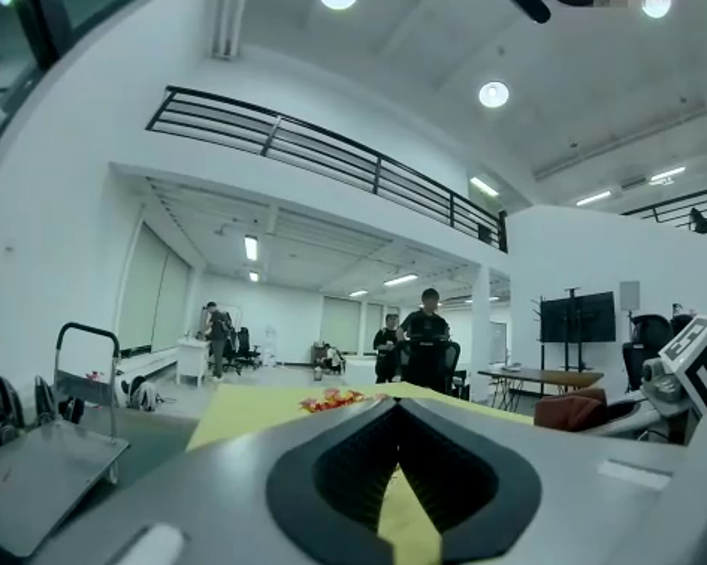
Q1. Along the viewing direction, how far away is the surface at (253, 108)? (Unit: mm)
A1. 2507

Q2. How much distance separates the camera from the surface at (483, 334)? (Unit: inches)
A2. 138.0

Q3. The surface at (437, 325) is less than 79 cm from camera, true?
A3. no

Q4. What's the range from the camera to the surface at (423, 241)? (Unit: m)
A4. 3.160

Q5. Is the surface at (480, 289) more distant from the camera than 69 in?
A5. yes

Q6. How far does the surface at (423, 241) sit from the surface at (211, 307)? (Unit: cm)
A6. 475.9

